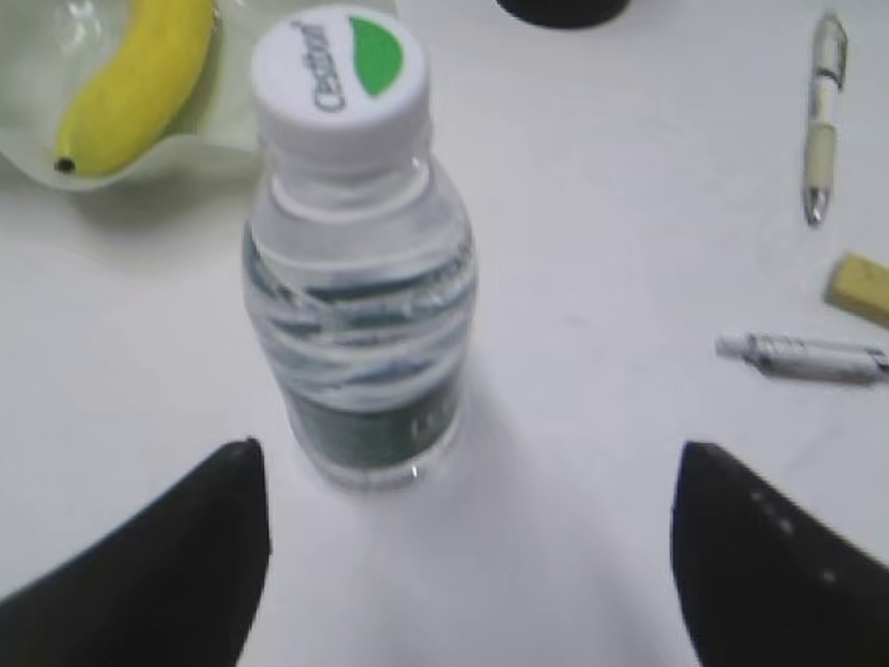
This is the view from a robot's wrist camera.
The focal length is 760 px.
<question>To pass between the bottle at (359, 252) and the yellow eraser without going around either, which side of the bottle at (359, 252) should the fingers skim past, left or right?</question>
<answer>right</answer>
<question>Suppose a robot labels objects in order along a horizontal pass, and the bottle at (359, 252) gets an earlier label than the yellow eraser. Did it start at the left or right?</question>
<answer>left</answer>
